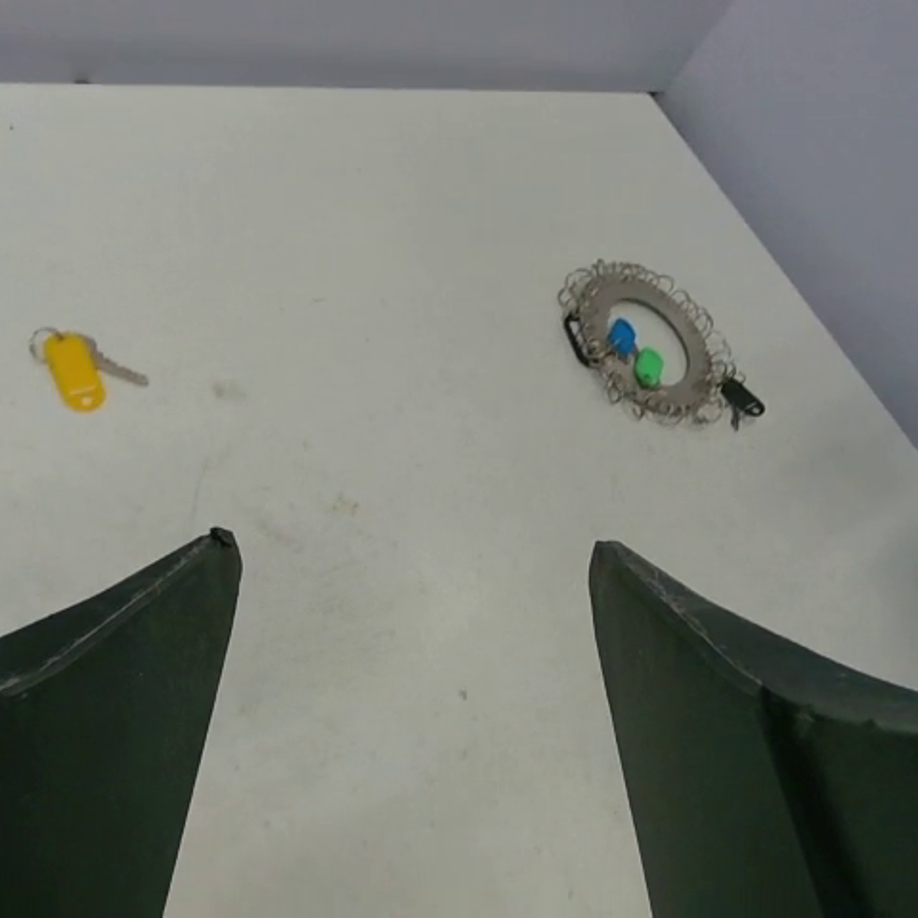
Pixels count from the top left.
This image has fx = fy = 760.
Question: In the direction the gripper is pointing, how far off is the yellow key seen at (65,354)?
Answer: 22.4 cm along the approach axis.

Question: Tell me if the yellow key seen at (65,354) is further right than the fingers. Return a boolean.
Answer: false

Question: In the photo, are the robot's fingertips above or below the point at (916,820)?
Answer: In the photo, the robot's fingertips are above the point at (916,820).

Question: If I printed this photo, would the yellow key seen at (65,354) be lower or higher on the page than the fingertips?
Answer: In the photo, the yellow key seen at (65,354) appears higher than the fingertips.

